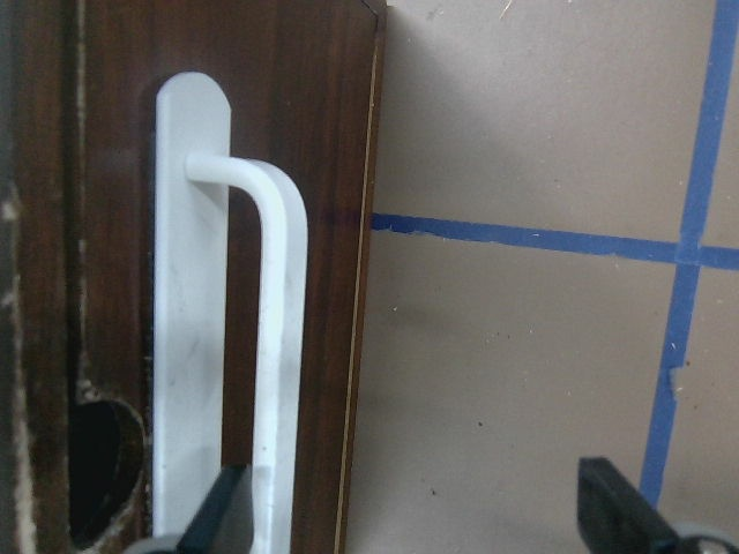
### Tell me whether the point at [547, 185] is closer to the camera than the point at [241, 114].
no

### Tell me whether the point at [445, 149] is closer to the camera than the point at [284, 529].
no

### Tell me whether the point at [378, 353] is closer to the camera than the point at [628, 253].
no

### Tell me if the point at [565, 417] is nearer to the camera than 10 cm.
no

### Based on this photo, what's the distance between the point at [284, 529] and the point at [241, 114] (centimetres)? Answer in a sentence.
They're about 12.8 cm apart.

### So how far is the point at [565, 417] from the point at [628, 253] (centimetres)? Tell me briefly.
Straight line: 8.9 cm.

